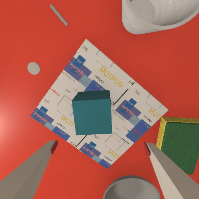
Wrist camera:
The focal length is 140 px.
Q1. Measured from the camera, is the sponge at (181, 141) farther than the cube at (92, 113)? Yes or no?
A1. yes

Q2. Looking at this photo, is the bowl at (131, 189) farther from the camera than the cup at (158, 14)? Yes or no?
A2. yes

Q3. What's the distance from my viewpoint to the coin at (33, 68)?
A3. approx. 23.9 cm

